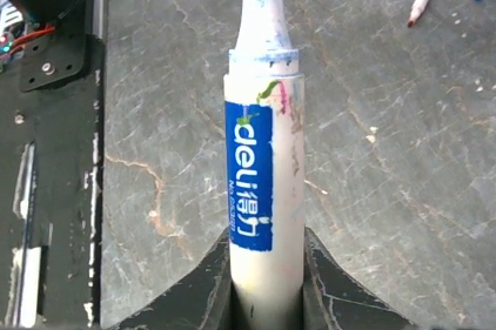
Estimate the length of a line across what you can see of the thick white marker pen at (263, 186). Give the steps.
Actual span: about 1.4 cm
Edge pixels: (229, 187), (304, 186)
Apparent span = sqrt((304 - 229)^2 + (187 - 186)^2) = 75 px
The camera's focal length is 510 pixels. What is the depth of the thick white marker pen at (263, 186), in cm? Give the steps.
Depth = focal length * actual span / apparent span = 510 * 1.4 / 75 = 9.5 cm
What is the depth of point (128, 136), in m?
0.413
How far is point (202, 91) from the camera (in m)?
0.410
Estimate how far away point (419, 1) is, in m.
0.375
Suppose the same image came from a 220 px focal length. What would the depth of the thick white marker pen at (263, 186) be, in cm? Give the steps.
Depth = focal length * actual span / apparent span = 220 * 1.4 / 75 = 4.1 cm
